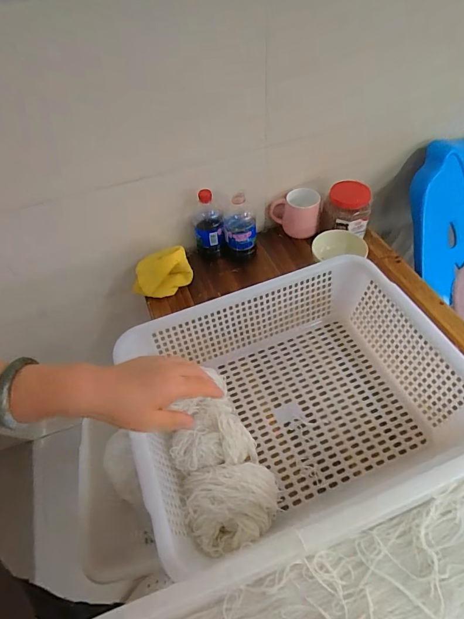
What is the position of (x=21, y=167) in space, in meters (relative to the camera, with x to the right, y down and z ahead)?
(-0.397, -0.269, 0.706)

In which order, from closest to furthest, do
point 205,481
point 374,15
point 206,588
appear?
point 206,588
point 205,481
point 374,15

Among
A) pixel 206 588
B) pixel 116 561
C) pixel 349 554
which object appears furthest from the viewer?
pixel 116 561

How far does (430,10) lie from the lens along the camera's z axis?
2.447 ft

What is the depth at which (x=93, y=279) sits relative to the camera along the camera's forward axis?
2.993 feet

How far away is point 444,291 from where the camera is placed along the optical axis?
999 millimetres

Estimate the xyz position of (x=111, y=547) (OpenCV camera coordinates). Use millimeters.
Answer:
(-256, 505, 793)

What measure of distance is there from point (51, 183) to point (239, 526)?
0.689 m

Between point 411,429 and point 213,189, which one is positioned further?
point 213,189

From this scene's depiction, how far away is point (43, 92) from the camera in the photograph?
63.0cm

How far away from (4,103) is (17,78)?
0.049 m

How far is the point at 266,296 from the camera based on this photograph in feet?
2.207

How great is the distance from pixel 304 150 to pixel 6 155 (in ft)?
1.963

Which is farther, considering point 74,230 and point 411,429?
point 74,230

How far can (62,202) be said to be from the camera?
763 millimetres

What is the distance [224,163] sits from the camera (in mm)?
848

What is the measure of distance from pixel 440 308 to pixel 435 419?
0.262 meters

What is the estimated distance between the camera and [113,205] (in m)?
0.786

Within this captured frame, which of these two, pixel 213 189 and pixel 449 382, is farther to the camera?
pixel 213 189

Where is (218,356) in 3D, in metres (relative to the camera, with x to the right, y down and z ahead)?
(-0.025, 0.090, 0.715)

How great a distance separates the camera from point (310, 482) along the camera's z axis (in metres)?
0.578

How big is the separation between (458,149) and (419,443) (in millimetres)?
743

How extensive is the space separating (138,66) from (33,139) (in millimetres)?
240
